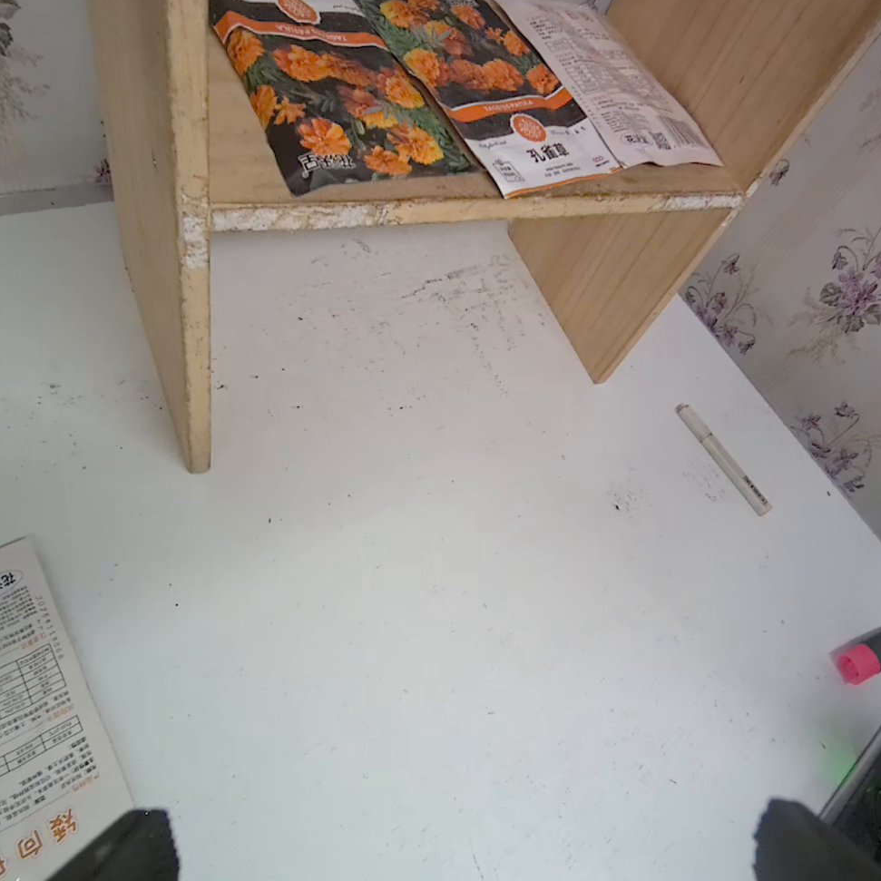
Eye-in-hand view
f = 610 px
To bring the tool in line with the orange-flower packet at column 354, row 127, nudge it left.
Aiming the end effector at the orange-flower packet at column 354, row 127 requires, in the camera image, a move up.
The fingertips would come level with the orange-flower packet at column 354, row 127 after a forward move of 29cm.
